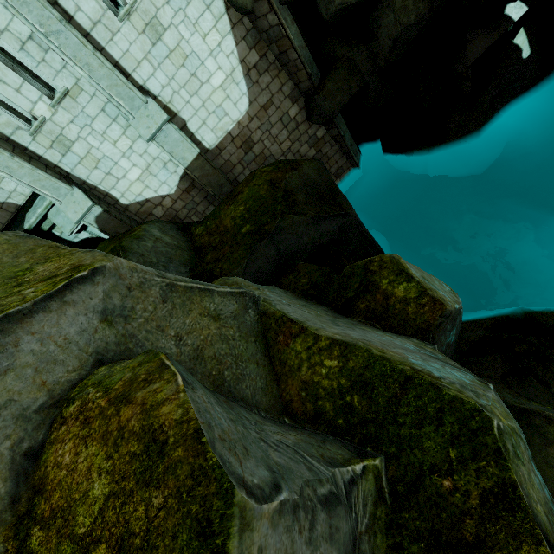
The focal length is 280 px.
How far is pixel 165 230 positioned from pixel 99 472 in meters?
7.56

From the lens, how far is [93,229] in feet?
29.2

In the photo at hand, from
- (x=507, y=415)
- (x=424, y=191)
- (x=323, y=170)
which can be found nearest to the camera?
(x=507, y=415)

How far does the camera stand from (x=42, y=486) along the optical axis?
5.78 ft

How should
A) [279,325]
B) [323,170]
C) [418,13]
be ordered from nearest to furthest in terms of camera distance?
[279,325]
[418,13]
[323,170]

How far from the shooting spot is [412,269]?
508 cm

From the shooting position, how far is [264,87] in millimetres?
8516

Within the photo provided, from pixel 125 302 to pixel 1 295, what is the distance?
3.27 ft

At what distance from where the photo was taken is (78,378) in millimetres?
2232

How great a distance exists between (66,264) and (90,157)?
21.5 ft

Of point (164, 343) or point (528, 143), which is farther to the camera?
point (528, 143)

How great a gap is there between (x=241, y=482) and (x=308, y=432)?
4.41 feet

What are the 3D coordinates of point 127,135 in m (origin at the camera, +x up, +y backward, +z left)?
(3.98, -7.79, 4.20)

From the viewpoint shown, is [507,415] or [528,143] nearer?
[507,415]

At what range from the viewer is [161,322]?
290cm

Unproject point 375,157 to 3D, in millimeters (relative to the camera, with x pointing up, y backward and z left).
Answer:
(5270, -12266, -4350)

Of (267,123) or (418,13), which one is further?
(267,123)

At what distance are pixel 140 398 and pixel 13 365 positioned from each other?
3.55ft

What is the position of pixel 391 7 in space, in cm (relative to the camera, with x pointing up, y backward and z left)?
(617, -634, -262)

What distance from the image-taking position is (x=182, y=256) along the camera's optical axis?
302 inches

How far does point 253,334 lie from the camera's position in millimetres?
3441

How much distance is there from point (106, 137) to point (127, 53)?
211cm

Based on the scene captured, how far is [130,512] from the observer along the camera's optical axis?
1.43m
